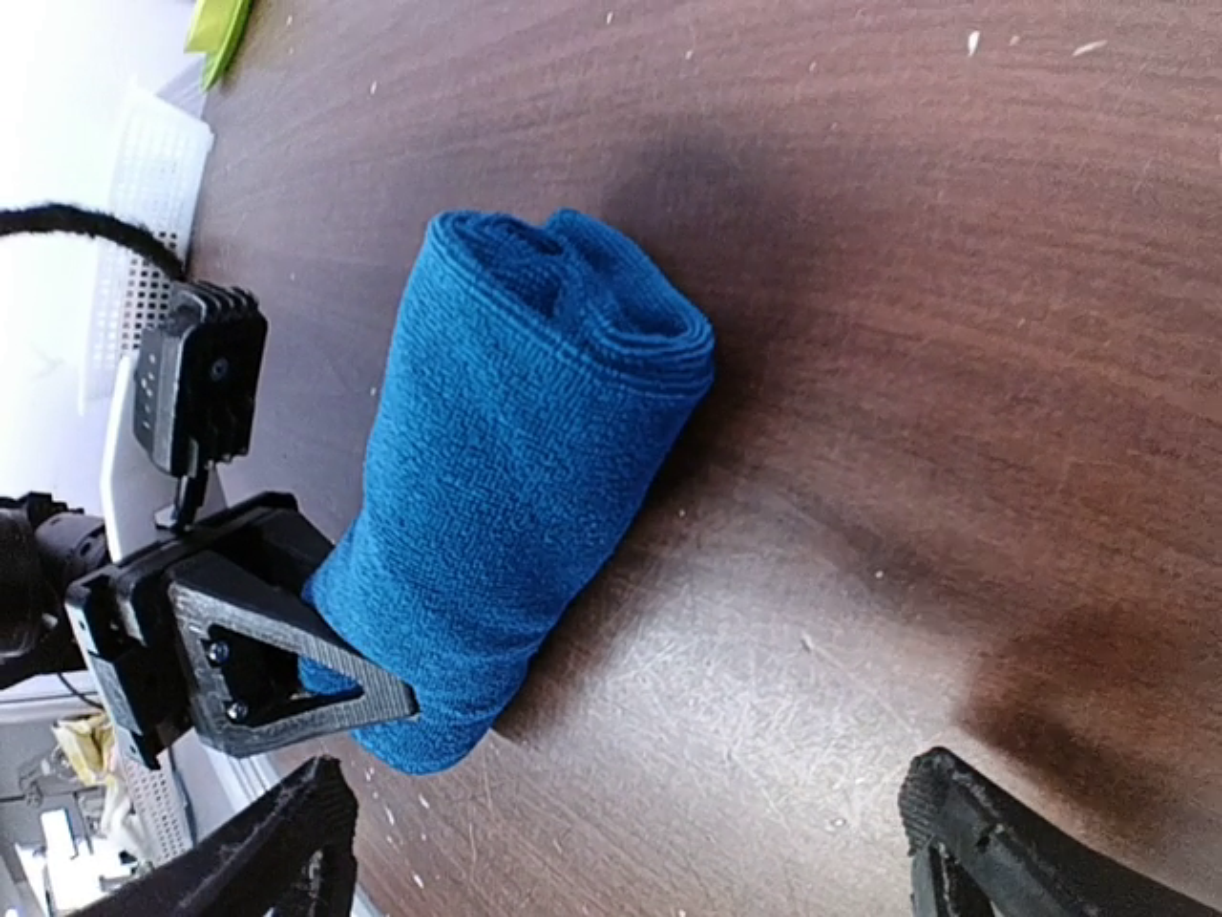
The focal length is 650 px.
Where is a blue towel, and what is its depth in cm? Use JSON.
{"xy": [548, 371], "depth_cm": 10.5}
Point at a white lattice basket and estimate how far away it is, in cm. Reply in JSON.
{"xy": [163, 148], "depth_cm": 47.9}
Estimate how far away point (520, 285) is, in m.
0.107
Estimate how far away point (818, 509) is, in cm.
12.4
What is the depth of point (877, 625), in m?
0.115
